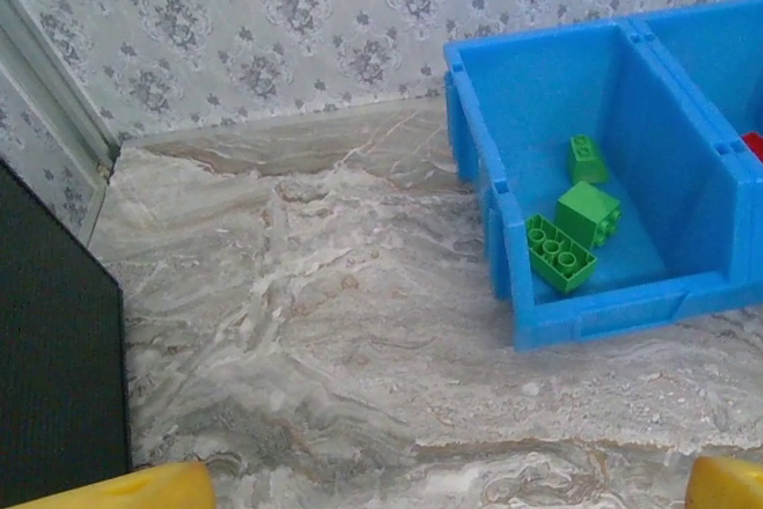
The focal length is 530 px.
Would at least one of these be false in the camera view: 'the green lego at (560, 261) is left of the gripper', 'the gripper is right of the green lego at (560, 261)'?
Options: no | yes

yes

In photo terms, if a rope tied to the green lego at (560, 261) is pulled rightwards, does the green lego at (560, 261) move away from the centre or toward the centre?
Options: away from the centre | toward the centre

away from the centre

